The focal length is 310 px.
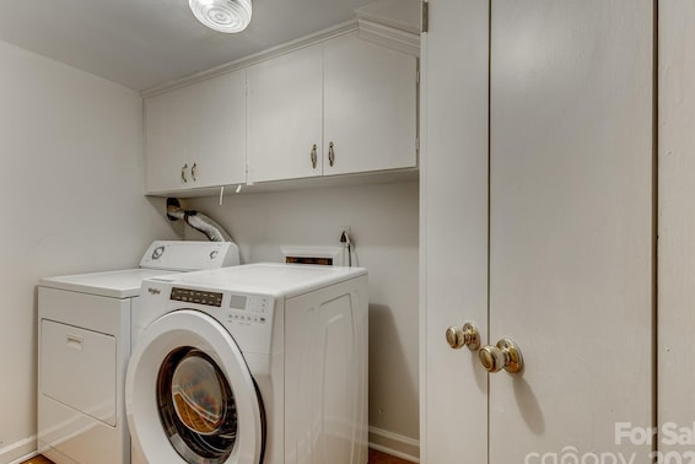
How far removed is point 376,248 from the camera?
1756 millimetres

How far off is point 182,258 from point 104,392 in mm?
838

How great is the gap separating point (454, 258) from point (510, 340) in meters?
0.21

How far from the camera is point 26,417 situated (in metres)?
1.65

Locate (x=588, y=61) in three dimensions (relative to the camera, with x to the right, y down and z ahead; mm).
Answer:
(389, -274, 494)

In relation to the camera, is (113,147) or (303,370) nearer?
(303,370)

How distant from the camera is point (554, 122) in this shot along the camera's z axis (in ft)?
1.80

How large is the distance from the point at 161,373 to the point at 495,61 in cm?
153

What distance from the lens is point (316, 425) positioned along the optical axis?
116 centimetres

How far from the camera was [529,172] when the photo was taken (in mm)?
590

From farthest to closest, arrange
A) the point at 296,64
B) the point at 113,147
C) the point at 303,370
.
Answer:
the point at 113,147, the point at 296,64, the point at 303,370

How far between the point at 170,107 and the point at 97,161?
1.84 ft

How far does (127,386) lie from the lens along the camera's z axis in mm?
1192

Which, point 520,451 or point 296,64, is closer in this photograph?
point 520,451

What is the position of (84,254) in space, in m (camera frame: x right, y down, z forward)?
(-1.60, 0.14, 1.88)

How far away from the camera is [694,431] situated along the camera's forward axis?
1.21 ft

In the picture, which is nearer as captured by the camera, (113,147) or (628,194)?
(628,194)

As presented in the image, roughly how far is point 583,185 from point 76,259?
2427mm

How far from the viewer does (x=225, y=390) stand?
113 centimetres

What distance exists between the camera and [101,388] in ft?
4.49

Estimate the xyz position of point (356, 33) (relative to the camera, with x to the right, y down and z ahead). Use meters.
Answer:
(0.04, -0.93, 1.44)

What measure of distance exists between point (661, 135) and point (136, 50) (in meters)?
2.18

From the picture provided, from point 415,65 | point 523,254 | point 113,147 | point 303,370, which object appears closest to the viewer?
point 523,254
